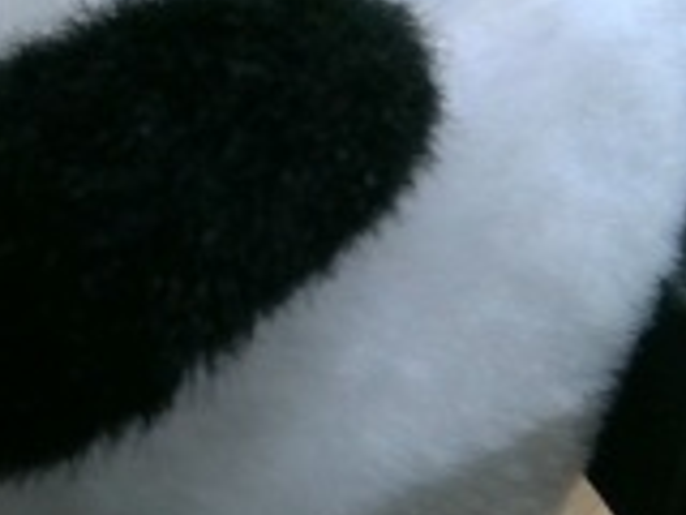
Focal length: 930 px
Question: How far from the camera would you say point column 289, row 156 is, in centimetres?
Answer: 6.8 cm

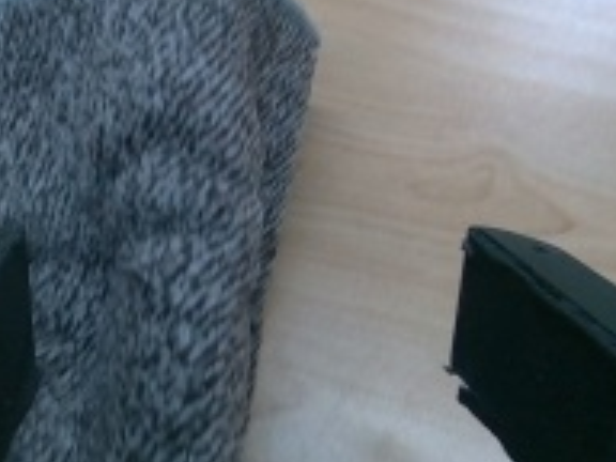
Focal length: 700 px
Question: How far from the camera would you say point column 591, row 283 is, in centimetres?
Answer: 9.0 cm

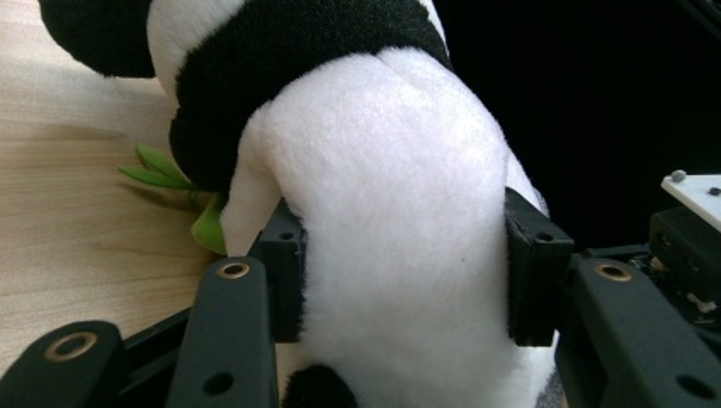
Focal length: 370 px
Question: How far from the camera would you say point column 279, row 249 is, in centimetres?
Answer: 7.6 cm

